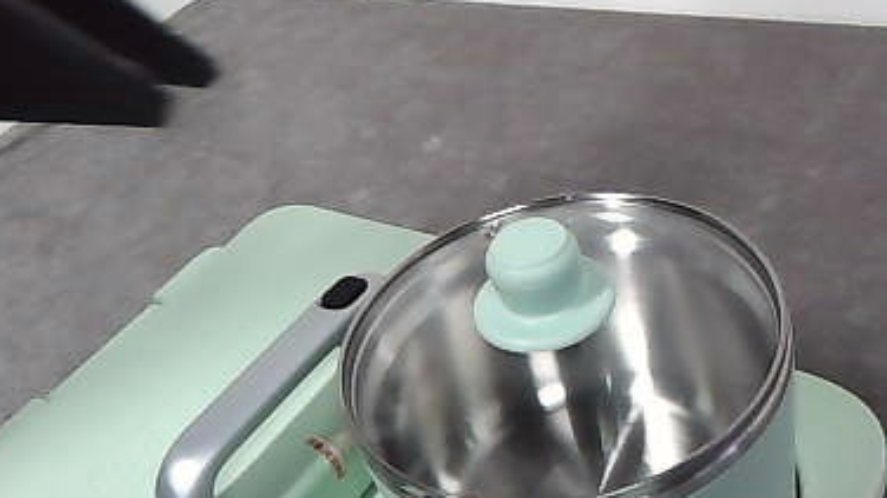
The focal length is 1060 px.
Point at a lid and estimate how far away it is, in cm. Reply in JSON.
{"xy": [576, 357], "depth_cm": 37.0}
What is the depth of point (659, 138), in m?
0.710
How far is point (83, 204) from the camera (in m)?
0.837
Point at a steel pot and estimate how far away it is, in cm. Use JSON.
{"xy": [534, 333], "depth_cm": 34.6}
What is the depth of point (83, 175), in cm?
87.2
